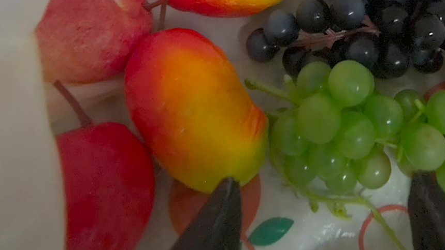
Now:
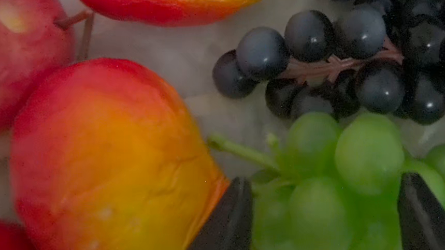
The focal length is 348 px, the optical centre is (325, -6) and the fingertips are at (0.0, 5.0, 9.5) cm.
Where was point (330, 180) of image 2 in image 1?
[323, 95]
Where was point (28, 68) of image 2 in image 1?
[132, 32]
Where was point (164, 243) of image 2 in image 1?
[222, 133]
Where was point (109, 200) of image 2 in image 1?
[189, 105]
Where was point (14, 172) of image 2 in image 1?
[129, 93]
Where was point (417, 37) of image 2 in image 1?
[387, 15]
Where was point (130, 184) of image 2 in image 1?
[201, 98]
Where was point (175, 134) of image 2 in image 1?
[225, 73]
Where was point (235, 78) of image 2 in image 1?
[262, 47]
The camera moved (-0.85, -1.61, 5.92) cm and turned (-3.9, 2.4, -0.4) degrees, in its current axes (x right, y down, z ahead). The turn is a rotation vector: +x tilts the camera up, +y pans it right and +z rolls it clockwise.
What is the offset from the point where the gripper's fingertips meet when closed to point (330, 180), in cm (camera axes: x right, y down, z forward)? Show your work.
Match in image 1: (323, 95)
Lens distortion: small
Without the rotation = (323, 95) rotated by (3.9, -2.4, 0.4) degrees = (308, 70)
Shift in y = 70 - 180 = -110 px
Pixels from centre = 70 - (-6) = 76 px
Depth = (focal length × move down - pixels from centre × move ahead) / shift = (348 × (-1.61) - 76 × 5.92) / (-110) = (-560.28 - 449.92) / (-110) = -1010.2 / (-110) = 9.2 cm
Right of the camera ≈ 0.1 cm
Down from the camera ≈ 4.6 cm
Offset = (right, down, depth) - fingertips = (0.1, 4.6, 9.2) - (0.0, 5.0, 9.5) = (0.1, -0.4, -0.3) cm
Would the fingertips close on that exact spot? yes
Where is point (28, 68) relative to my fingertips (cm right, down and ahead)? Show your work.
Match in image 1: (132, 32)
Lens distortion: small
Without the rotation = (132, 32) rotated by (3.9, -2.4, 0.4) degrees = (113, 7)
Shift in x = 113 - 28 = 85 px
Pixels from centre = 113 - 325 = -212 px
Depth = (focal length × move right - pixels from centre × move ahead) / shift = (348 × (-0.85) - (-212) × 5.92) / 85 = (-295.8 - (-1255.04)) / 85 = 959.24 / 85 = 11.3 cm
Right of the camera ≈ -9.6 cm
Down from the camera ≈ 2.2 cm
Offset = (right, down, depth) - fingertips = (-9.6, 2.2, 11.3) - (0.0, 5.0, 9.5) = (-9.6, -2.8, 1.8) cm
Would the fingertips close on that exact spot? no
